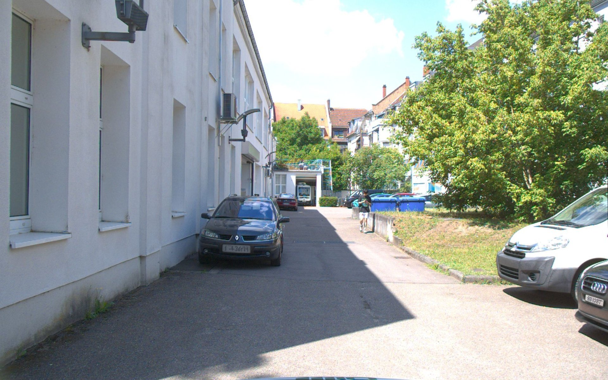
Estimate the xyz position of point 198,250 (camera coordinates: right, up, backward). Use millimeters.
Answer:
(-2769, -1523, -12775)

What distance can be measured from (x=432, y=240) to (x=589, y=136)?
17.7 ft

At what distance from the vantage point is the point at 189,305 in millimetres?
7158

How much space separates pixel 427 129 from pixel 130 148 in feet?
44.6

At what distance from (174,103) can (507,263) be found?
693cm

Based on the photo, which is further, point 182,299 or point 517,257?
point 517,257

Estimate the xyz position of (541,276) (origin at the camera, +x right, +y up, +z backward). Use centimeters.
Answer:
(342, -125, -750)

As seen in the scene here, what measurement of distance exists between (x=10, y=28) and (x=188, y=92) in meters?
7.14

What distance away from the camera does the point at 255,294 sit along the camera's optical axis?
7965 mm

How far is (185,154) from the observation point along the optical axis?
11.4 m

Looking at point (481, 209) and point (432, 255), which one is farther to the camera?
point (481, 209)

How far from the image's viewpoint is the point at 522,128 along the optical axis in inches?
595

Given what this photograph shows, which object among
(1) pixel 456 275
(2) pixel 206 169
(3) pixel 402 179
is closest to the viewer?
(1) pixel 456 275

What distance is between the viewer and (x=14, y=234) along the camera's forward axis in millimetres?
4561

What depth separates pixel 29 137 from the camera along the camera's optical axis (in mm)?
5466

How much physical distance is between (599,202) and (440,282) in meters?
2.99

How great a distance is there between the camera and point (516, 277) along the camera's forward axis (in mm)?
8128

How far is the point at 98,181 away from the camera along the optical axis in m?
6.33

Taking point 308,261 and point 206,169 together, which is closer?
point 308,261

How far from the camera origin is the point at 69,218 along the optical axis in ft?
18.4

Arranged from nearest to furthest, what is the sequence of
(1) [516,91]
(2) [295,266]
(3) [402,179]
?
(2) [295,266] → (1) [516,91] → (3) [402,179]

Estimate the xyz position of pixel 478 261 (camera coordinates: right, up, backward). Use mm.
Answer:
(3759, -1571, -11340)

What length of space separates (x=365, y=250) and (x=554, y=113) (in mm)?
6485
